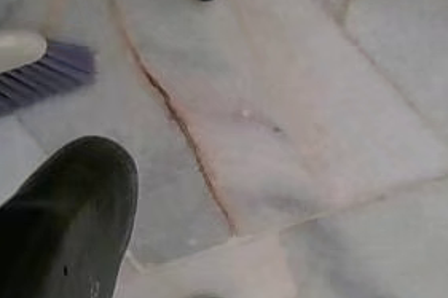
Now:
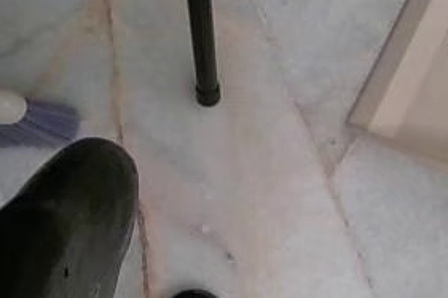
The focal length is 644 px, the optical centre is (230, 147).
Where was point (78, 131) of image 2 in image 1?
[95, 65]
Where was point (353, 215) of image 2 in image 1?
[376, 53]
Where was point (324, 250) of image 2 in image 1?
[362, 93]
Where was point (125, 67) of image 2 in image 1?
out of view
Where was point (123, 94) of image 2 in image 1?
[126, 19]
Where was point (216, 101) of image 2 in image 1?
out of view
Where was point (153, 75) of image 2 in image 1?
out of view
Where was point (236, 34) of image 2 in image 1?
out of view
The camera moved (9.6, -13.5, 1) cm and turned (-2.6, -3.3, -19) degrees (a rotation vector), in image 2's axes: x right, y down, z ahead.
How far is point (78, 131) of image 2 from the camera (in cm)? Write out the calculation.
Match in image 1: (95, 65)
Lens distortion: small
Without the rotation = (95, 65) rotated by (2.6, 3.3, 19) degrees = (170, 3)
Parallax in y = 3 - 131 = -128 px
Pixels from centre = 3 - 147 = -144 px
Depth = (focal length * move down - pixels from centre * move ahead) / parallax = (644 * (-13.5) - (-144) * 1) / (-128) = (-8694 - (-144)) / (-128) = -8550 / (-128) = 66.8 cm
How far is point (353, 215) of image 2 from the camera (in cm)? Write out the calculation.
Match in image 1: (376, 53)
Lens distortion: small
Without the rotation = (376, 53) rotated by (2.6, 3.3, 19) degrees = (444, 82)
Parallax in y = 82 - 215 = -133 px
Pixels from centre = 82 - 147 = -65 px
Depth = (focal length * move down - pixels from centre * move ahead) / parallax = (644 * (-13.5) - (-65) * 1) / (-133) = (-8694 - (-65)) / (-133) = -8629 / (-133) = 64.9 cm
